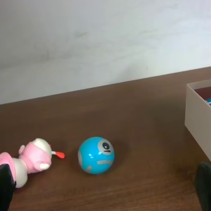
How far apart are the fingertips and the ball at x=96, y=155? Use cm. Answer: 19.6 centimetres
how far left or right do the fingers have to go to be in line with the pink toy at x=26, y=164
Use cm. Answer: left by 13.3 centimetres
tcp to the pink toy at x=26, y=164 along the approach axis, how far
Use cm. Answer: 17.2 centimetres
